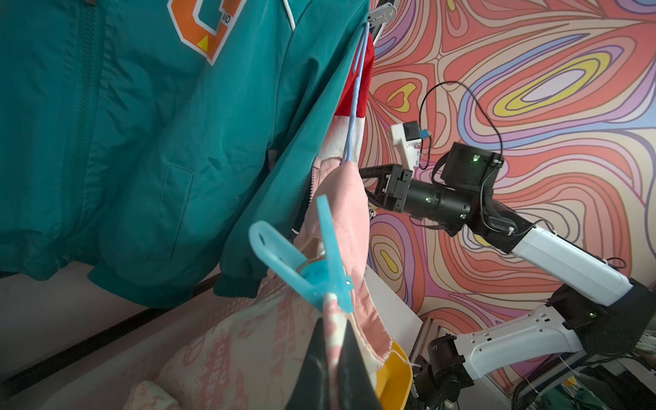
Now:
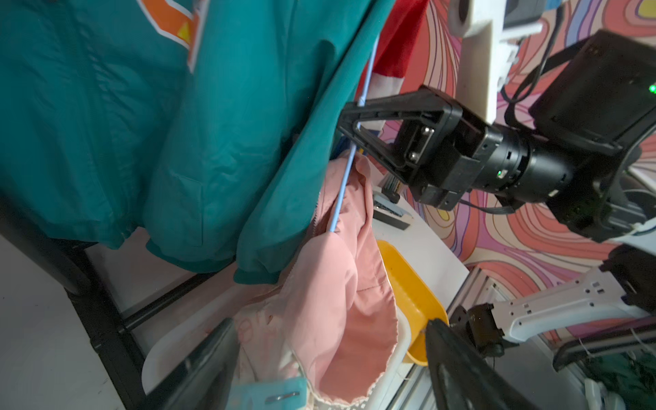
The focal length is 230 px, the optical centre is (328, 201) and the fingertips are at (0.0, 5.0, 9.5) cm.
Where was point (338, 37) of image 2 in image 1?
[321, 57]
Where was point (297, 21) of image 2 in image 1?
[292, 46]
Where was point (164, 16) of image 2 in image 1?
[188, 29]
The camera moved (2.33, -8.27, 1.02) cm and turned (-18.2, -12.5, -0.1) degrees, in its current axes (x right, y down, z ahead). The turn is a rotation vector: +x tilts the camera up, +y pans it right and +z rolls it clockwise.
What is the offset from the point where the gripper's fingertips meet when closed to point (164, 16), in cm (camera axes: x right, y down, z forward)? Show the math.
Same point in image 1: (188, 29)
Lens distortion: small
Without the rotation = (188, 29) rotated by (18.2, 12.5, 0.1) degrees = (215, -90)
Parallax in y = -90 - 16 = -106 px
Pixels from centre = -90 - 201 = -291 px
Depth = (focal length * move down - pixels from centre * move ahead) / parallax = (230 * (-8.27) - (-291) * 1.02) / (-106) = (-1902.1 - (-296.82)) / (-106) = -1605.28 / (-106) = 15.1 cm
Right of the camera ~ -10.9 cm
Down from the camera ~ -11.5 cm
From the fingertips = (right, down, depth) - fingertips = (-10.9, -11.5, 15.1) - (0.0, 5.0, 9.5) = (-10.9, -16.5, 5.6) cm
Would closing now pinch that exact spot? no
